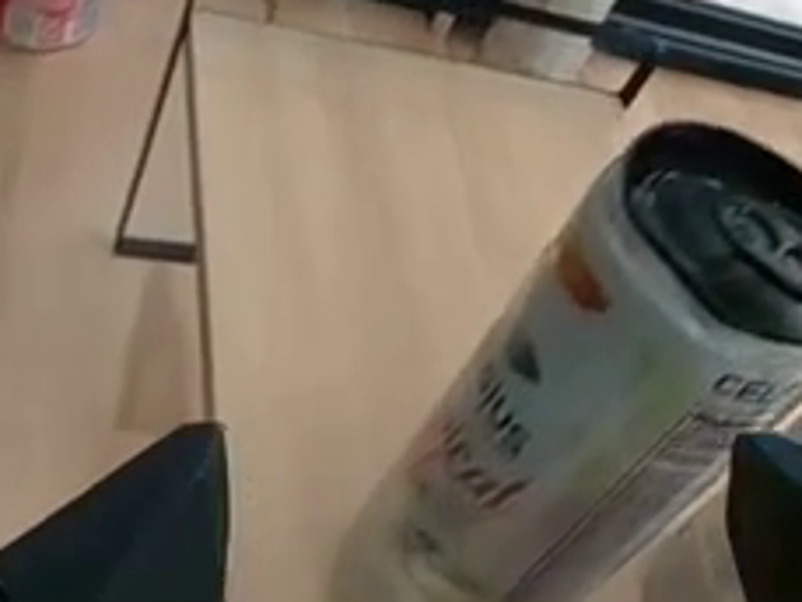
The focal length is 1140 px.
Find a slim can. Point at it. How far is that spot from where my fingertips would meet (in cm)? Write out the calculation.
Where the fingertips would meet: pixel (512, 469), depth ≈ 10.9 cm
Slim can: pixel (688, 313), depth ≈ 19.5 cm
Forward = object depth − fingertip depth = 19.5 − 10.9 = 8.6 cm
Right of the fingertips ≈ 3.8 cm
Down from the fingertips ≈ -1.2 cm
Straight-line distance = √(forward² + right² + down²) = √(8.6² + 3.8² + (-1.2)²) = 9.5 cm
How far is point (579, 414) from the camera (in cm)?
21.7
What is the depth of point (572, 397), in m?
0.22
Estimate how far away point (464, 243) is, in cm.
41.6
